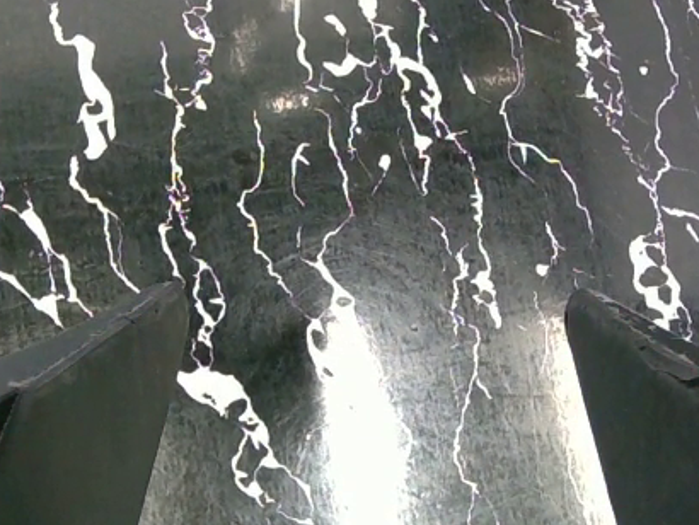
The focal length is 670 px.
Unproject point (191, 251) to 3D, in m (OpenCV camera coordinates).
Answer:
(-0.064, -0.005, 0.276)

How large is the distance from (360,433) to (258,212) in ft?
0.337

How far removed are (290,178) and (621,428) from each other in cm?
19.6

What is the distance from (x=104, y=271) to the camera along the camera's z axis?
0.268m

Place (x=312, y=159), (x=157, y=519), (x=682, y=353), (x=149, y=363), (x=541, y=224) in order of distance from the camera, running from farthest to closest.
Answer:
(x=541, y=224)
(x=312, y=159)
(x=157, y=519)
(x=149, y=363)
(x=682, y=353)

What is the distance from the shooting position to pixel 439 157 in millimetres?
305

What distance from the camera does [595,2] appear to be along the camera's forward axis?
0.336 meters

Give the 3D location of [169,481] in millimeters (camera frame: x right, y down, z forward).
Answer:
(-69, 84, 265)

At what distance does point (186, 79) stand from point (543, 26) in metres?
0.178

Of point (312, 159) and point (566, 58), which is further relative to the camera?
point (566, 58)

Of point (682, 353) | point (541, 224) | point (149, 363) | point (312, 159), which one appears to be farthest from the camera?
point (541, 224)

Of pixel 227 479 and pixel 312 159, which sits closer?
pixel 227 479

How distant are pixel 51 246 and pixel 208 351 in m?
0.073

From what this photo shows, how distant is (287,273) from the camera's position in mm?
284

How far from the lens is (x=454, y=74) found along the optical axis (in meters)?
0.312

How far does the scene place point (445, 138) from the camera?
1.009ft

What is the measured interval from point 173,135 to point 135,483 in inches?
7.22

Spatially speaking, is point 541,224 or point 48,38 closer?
point 48,38

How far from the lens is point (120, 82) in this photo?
277 mm

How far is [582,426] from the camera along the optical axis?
30.6 cm

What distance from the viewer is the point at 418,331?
294 mm

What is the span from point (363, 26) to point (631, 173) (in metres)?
0.153

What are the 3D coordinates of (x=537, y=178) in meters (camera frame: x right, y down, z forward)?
(0.091, -0.041, 0.316)
